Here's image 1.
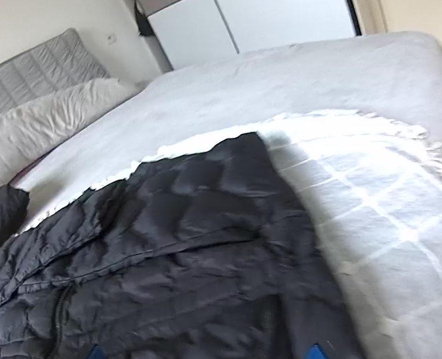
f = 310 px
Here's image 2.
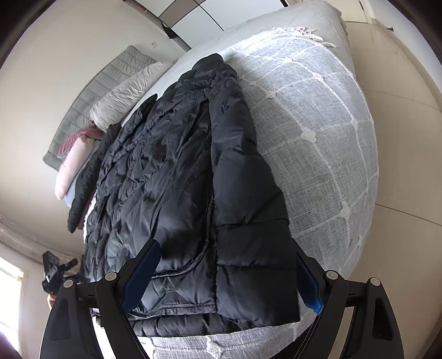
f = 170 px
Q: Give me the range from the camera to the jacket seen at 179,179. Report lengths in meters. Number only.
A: 0.131
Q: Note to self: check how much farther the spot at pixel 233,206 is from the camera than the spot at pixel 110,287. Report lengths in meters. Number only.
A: 0.043
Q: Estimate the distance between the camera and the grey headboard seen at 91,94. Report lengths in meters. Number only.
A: 1.388
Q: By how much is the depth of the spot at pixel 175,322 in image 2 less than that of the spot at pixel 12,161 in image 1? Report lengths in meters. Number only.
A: 1.153
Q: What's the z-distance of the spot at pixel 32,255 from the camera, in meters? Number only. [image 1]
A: 0.406
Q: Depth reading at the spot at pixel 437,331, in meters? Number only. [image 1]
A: 0.167
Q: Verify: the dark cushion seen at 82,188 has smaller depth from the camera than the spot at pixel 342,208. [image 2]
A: nope
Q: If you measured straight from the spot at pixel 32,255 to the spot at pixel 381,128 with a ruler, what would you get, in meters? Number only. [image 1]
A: 0.559
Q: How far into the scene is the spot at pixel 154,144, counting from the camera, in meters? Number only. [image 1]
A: 0.779
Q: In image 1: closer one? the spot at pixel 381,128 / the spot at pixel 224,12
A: spot at pixel 381,128
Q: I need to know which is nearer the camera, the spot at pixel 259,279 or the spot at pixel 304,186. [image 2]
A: spot at pixel 259,279
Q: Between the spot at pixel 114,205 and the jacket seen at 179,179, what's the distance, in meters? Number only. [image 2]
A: 0.268
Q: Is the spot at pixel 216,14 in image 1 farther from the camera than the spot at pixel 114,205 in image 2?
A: yep
